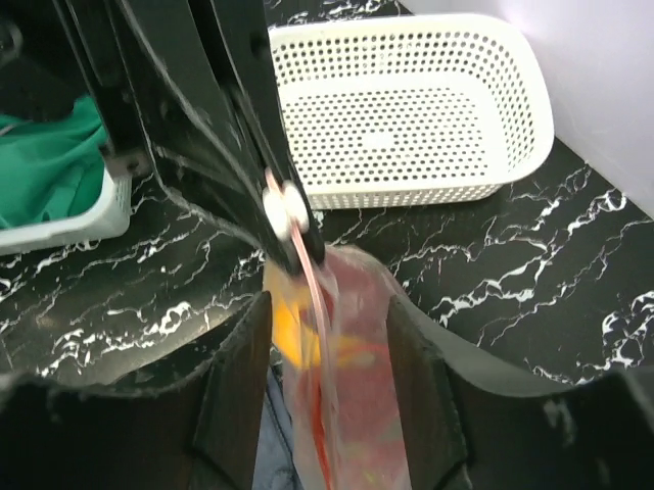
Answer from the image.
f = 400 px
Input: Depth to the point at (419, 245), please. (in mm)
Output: 472
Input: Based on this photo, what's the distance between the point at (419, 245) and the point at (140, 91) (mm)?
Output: 374
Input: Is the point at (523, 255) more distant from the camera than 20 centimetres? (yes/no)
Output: yes
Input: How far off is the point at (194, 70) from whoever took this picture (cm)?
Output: 13.0
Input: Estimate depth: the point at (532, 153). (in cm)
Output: 41.4
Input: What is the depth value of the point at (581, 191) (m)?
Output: 0.485
